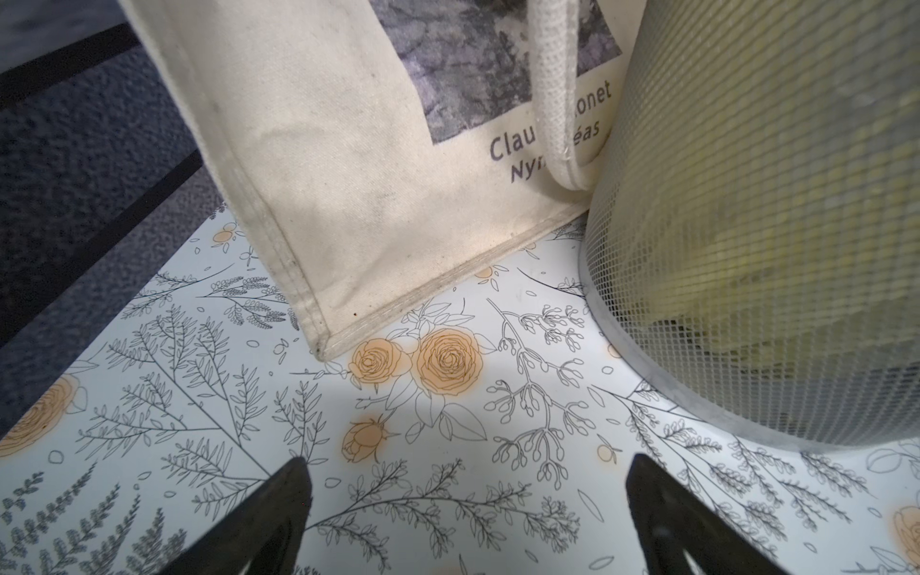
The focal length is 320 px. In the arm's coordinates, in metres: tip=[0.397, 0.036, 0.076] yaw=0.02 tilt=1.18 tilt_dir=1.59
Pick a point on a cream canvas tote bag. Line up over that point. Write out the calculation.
Cream canvas tote bag: pixel (349, 174)
Spot straight below the gripper: (465, 506)
Offset right in the image: about -0.054 m
Offset up in the image: about 0.110 m
Image right, in the arm's axes = (cos(yaw), sin(yaw)) = (cos(0.02), sin(0.02)) = (1.000, 0.020)
Image up, in the arm's axes = (-sin(yaw), cos(yaw)) = (-0.020, 1.000)
Move = offset right * image right + offset up * image up = -0.054 * (1.000, 0.020) + 0.110 * (-0.020, 1.000) = (-0.056, 0.109) m
Target = tip + move = (0.397, 0.036) + (-0.056, 0.109) = (0.341, 0.145) m
Distance to move = sqrt((-0.056)^2 + 0.109^2) = 0.123 m
Lined up before moving (within 0.02 m)? 0.123 >= 0.02, so no
